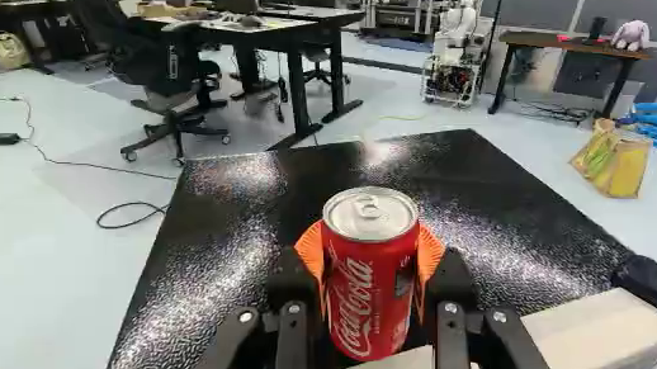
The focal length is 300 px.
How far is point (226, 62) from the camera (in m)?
3.986
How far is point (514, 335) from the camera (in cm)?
11.5
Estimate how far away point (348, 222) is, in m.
0.171
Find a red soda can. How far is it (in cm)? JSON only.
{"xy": [370, 307], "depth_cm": 18.1}
